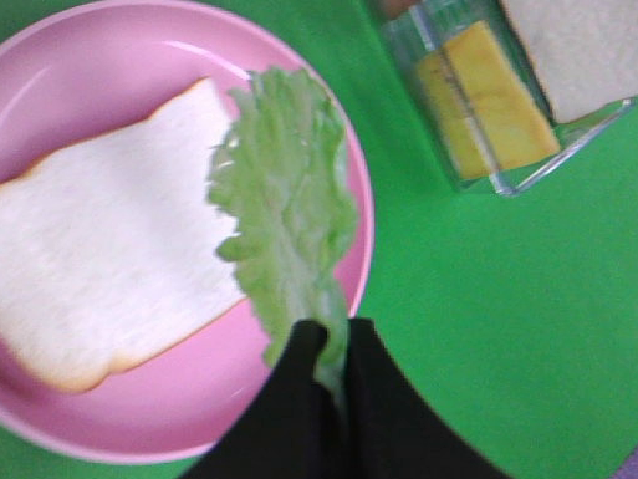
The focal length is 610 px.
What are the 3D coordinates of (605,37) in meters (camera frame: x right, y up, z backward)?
(0.176, 0.124, -0.371)

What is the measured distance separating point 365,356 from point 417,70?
11.62 inches

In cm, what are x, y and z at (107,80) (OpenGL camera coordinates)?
(-10.2, 7.7, -29.7)

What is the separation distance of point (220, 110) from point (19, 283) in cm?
11.9

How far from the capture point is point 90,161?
0.908 feet

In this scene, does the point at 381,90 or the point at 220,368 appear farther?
the point at 381,90

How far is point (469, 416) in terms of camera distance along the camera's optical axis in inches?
15.44

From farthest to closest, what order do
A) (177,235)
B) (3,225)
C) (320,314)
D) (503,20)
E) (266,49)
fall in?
(503,20), (266,49), (177,235), (3,225), (320,314)

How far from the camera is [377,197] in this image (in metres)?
0.370

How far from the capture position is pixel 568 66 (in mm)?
396

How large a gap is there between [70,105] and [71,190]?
0.046m

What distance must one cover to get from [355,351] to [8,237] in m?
0.210

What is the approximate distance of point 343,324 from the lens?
0.374ft

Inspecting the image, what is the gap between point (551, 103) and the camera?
1.375ft

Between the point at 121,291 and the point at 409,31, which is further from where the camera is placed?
the point at 409,31

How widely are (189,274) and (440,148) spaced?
0.182m

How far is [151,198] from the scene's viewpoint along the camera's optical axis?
0.285m

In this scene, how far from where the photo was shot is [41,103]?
283 millimetres

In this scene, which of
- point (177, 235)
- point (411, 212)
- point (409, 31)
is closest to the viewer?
point (177, 235)

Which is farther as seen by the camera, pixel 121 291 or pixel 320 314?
pixel 121 291

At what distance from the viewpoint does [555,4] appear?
15.04 inches

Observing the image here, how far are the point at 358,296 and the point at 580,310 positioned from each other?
7.93 inches

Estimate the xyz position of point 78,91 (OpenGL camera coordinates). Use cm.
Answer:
(-11.4, 7.0, -29.1)
